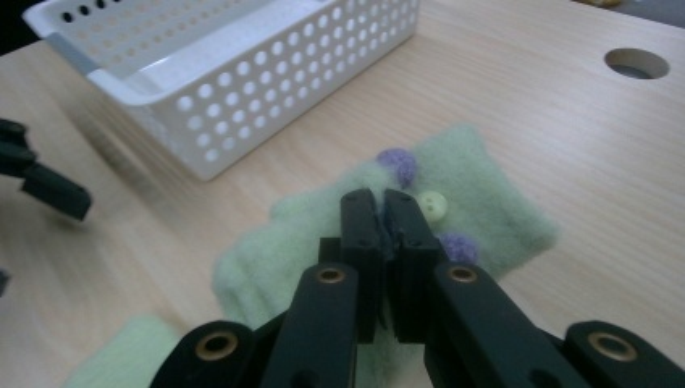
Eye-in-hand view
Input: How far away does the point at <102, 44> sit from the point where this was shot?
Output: 33.4 cm.
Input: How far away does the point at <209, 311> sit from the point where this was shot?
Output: 20.4 cm.
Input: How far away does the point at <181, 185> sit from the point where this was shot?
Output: 26.3 cm.
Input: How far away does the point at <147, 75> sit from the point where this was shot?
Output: 35.8 cm.
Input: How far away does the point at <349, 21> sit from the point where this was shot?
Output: 28.0 cm.
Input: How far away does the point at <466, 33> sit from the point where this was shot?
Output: 35.4 cm.
